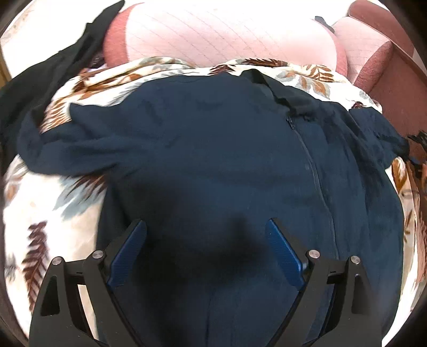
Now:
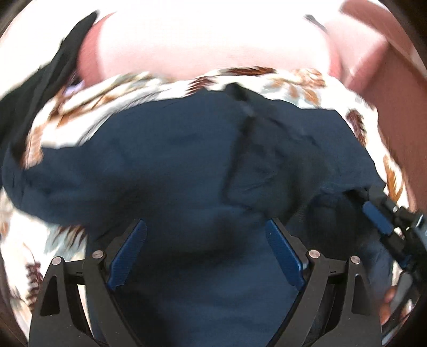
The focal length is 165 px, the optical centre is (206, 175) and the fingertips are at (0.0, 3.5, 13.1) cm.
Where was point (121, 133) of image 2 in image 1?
[151, 99]
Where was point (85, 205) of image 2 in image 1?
[109, 158]
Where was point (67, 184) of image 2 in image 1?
[91, 138]
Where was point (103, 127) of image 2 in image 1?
[133, 94]
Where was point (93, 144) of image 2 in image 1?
[122, 107]
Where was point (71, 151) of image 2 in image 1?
[99, 110]
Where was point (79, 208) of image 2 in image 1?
[102, 160]
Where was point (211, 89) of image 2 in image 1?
[230, 74]
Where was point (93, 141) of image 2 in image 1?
[122, 105]
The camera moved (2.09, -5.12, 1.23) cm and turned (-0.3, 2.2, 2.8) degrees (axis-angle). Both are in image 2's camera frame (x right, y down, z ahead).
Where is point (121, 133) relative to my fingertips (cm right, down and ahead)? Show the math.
Same point in image 1: (151, 99)
Lens distortion: too large to triangulate
Depth ≈ 19.1 cm
Right of the camera ≈ -11.3 cm
Down from the camera ≈ -5.5 cm
From the fingertips = (right, down, depth) - fingertips = (-11.3, -5.5, 19.1) - (0.0, 3.5, 13.1) = (-11.3, -9.0, 6.0) cm
Would closing now pinch that exact spot? no
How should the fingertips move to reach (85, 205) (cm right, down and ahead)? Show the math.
Same point in image 1: (109, 158)
Lens distortion: too large to triangulate
Depth ≈ 14.1 cm
Right of the camera ≈ -13.2 cm
Down from the camera ≈ 3.2 cm
From the fingertips = (right, down, depth) - fingertips = (-13.2, 3.2, 14.1) - (0.0, 3.5, 13.1) = (-13.2, -0.3, 1.0) cm
Would closing now pinch that exact spot? no
